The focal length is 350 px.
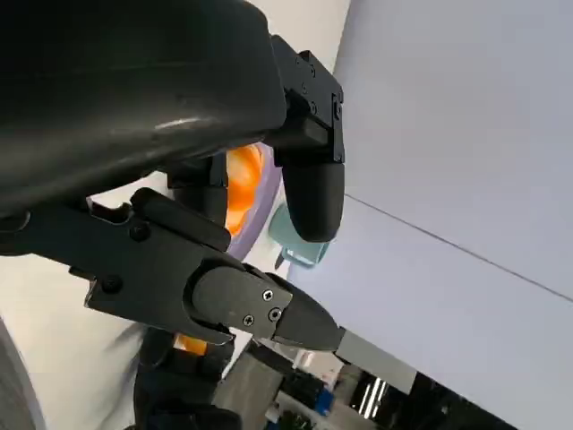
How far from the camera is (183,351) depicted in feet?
1.16

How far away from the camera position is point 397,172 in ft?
2.04

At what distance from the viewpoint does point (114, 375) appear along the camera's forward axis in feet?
1.15

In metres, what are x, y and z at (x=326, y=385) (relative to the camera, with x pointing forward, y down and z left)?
(4.331, 2.095, -0.431)

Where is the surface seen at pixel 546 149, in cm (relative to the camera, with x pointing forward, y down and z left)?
(48.3, -9.4, -35.4)

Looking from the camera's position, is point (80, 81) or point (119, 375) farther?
point (119, 375)

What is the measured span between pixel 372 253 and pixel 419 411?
3.33m

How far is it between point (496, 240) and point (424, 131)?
0.22 m

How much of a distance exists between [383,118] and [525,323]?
45.2 centimetres

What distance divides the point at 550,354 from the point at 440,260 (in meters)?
0.26

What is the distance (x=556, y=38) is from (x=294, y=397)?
15.575 feet

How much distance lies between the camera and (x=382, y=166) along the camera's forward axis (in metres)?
0.63

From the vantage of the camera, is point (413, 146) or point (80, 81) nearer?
point (80, 81)

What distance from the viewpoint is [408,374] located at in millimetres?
1647

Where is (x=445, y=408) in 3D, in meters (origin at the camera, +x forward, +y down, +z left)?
(3.032, 1.680, -1.338)

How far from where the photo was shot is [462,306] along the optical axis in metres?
0.69

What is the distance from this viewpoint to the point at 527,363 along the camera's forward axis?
0.67 m

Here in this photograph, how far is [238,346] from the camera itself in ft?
2.58

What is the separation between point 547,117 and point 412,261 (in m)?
0.34

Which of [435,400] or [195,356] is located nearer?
[195,356]

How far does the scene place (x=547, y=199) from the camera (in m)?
0.51

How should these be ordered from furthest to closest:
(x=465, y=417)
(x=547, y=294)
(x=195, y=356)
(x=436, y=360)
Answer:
(x=465, y=417) > (x=436, y=360) > (x=547, y=294) > (x=195, y=356)

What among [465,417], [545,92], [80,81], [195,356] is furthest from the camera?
[465,417]
